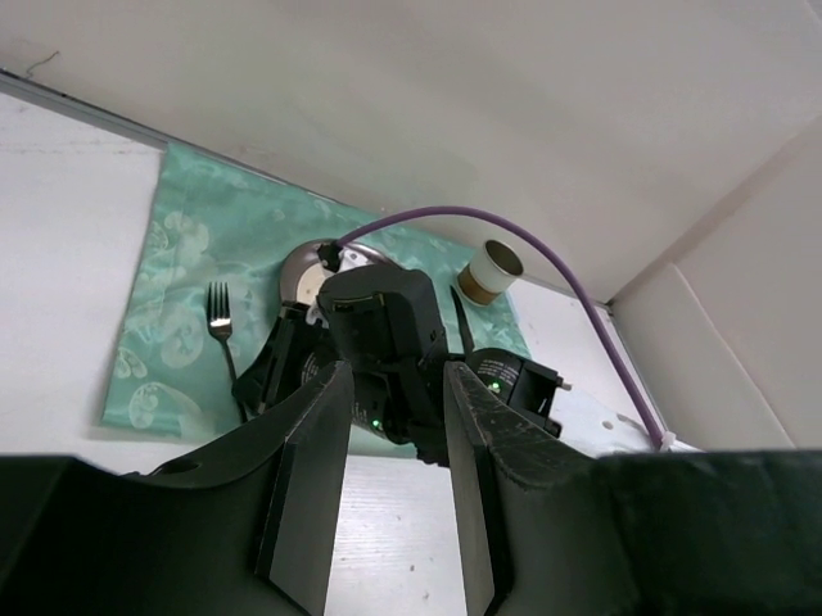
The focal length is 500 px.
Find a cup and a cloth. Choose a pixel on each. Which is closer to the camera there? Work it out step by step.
Cup: pixel (495, 266), depth ≈ 73.6 cm
Cloth: pixel (226, 223), depth ≈ 59.8 cm
Depths: 59.8 < 73.6
Closer to the camera: cloth
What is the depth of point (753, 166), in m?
0.875
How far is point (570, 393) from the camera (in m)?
0.331
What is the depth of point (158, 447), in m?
0.412
